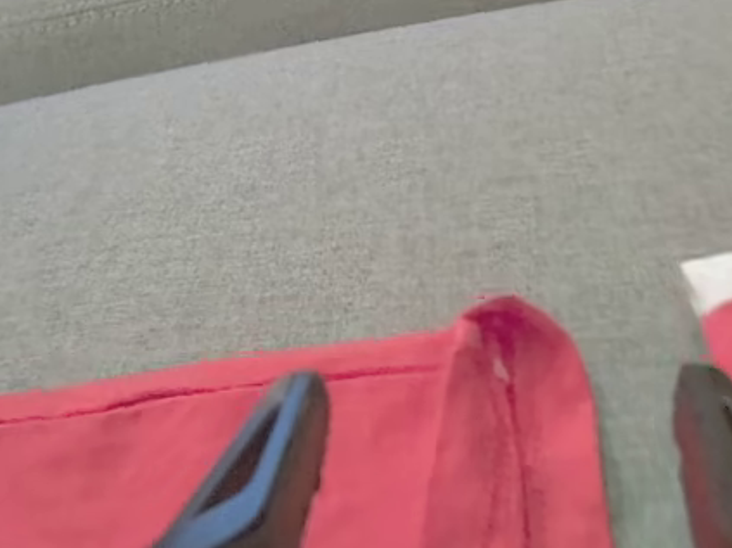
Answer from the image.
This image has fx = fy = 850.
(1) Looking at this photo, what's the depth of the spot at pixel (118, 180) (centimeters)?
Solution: Approximately 28.1 centimeters
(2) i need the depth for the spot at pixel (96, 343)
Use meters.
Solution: Approximately 0.229 meters
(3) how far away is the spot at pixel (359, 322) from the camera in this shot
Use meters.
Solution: Approximately 0.209 meters
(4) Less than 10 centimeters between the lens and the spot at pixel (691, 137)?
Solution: No
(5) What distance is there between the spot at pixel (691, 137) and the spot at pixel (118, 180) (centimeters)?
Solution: Approximately 17.4 centimeters
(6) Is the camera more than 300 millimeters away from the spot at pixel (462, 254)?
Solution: No
